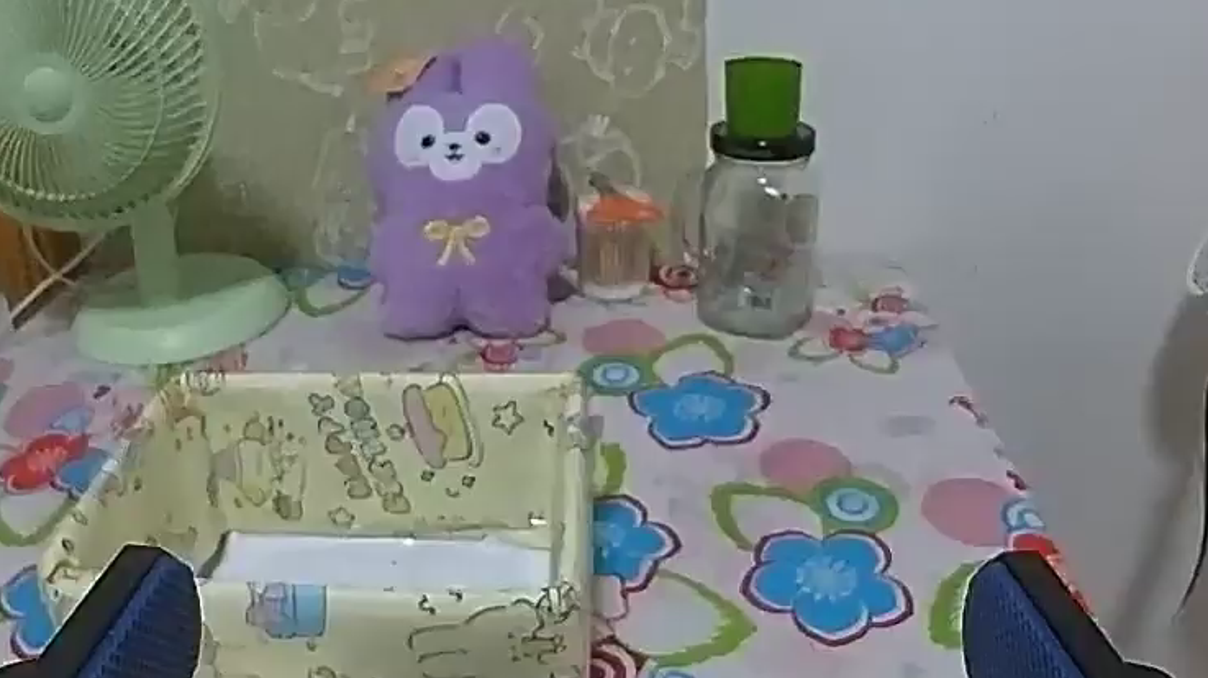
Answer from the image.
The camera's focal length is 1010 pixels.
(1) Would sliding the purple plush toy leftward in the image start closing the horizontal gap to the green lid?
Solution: no
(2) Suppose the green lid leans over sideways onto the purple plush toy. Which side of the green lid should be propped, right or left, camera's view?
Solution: left
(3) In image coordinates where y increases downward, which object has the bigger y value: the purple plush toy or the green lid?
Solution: the purple plush toy
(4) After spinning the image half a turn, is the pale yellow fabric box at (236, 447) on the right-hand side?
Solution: yes
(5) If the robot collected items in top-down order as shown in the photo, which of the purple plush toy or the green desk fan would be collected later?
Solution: the purple plush toy
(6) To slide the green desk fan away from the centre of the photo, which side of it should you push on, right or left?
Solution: right
